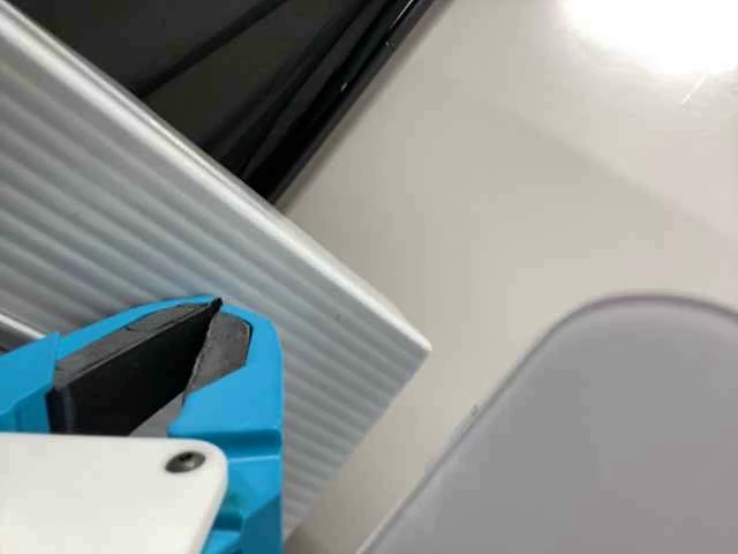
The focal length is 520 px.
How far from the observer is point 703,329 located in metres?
0.155

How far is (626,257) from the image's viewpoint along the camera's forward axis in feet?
2.393

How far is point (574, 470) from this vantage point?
0.158 meters

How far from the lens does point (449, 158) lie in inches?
32.58

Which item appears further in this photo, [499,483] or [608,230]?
[608,230]

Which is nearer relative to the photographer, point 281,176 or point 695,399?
point 695,399

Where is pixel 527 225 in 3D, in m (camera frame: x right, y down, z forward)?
(0.236, -0.075, 0.775)

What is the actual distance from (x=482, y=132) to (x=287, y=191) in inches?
13.26

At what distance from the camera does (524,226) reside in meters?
0.775

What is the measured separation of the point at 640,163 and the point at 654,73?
142 mm

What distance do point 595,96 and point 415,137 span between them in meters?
0.275

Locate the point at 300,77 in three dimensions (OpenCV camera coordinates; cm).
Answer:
(-11.3, -32.8, 86.4)

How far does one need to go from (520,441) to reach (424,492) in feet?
0.115

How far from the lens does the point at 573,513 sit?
0.511ft

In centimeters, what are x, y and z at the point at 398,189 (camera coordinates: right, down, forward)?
(4.8, -14.0, 84.0)

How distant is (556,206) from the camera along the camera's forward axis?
769 millimetres

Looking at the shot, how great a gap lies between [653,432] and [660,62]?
79.4 cm

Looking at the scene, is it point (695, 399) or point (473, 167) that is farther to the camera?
point (473, 167)

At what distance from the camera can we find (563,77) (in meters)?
0.805

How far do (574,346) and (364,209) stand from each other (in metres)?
0.701

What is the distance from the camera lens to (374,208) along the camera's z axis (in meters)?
0.845
